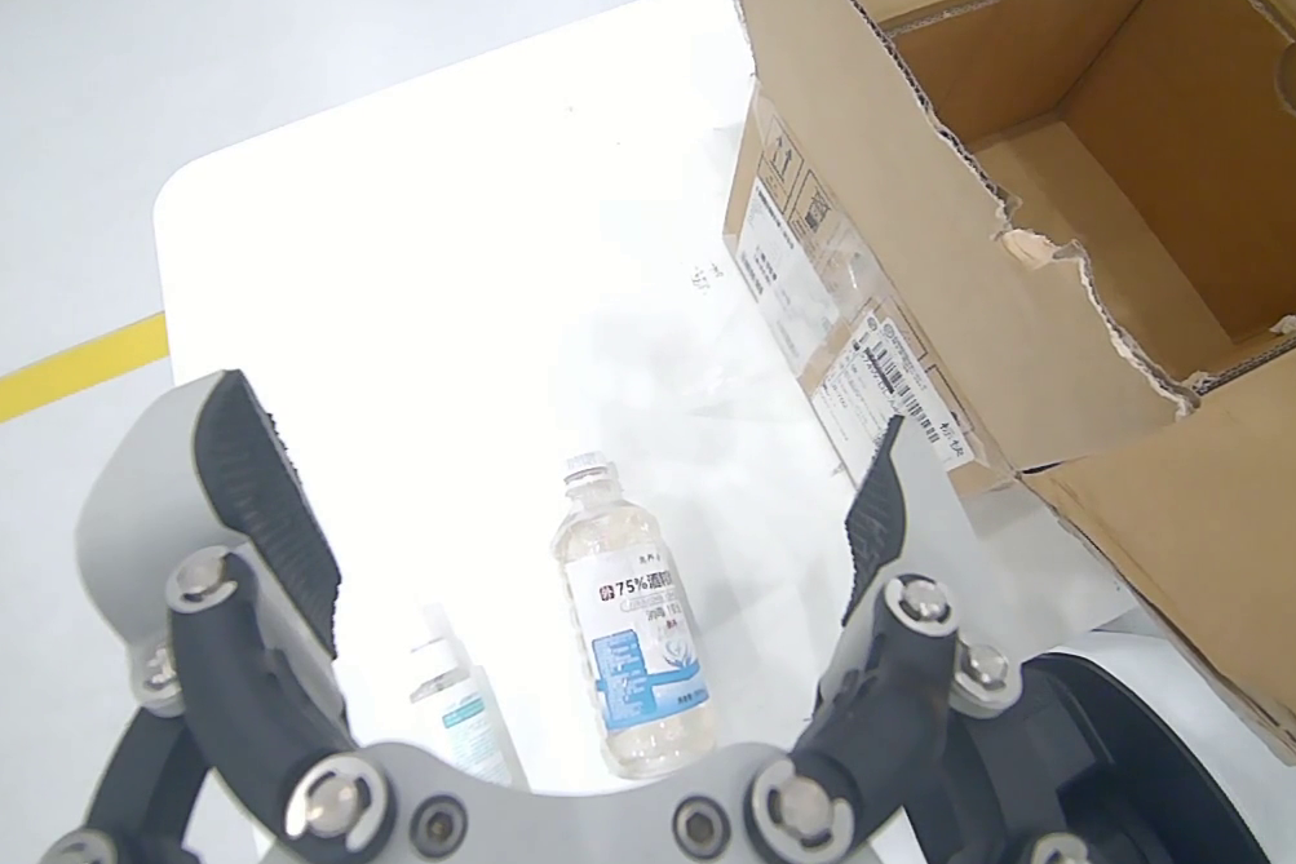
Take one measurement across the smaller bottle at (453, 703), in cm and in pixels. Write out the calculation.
Physical size: about 4.3 cm
Edge pixels: (419, 717), (488, 690)
Size in the image = sqrt((488 - 419)^2 + (717 - 690)^2) = 74 px
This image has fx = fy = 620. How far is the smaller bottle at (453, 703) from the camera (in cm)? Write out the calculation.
Depth = focal length * physical size / size in the image = 620 * 4.3 / 74 = 36.0 cm
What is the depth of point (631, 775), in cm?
32.3
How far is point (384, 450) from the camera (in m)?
0.44
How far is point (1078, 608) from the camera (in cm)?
37.0
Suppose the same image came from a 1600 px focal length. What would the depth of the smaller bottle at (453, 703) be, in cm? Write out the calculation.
Depth = focal length * physical size / size in the image = 1600 * 4.3 / 74 = 93.0 cm
